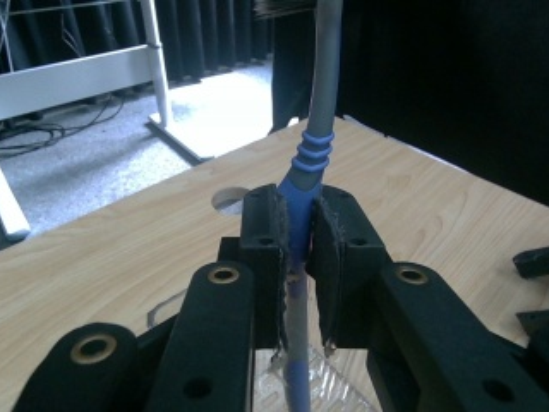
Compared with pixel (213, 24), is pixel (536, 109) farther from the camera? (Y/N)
N
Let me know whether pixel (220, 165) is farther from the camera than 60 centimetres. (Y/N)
N
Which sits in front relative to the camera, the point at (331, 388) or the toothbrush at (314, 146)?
the toothbrush
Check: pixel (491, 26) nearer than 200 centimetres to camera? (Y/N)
Y
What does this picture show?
A black robotic gripper holds a blue and grey toothbrush-like object upright over a light wooden tabletop, with dark curtains and a white metal frame in the background.
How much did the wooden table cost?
Can't tell from the photo.
